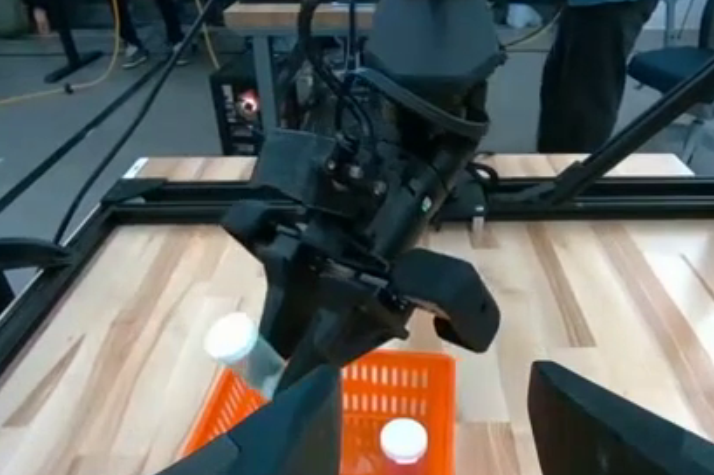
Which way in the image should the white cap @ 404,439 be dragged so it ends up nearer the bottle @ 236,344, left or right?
Left
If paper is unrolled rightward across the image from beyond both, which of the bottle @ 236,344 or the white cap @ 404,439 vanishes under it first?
The bottle
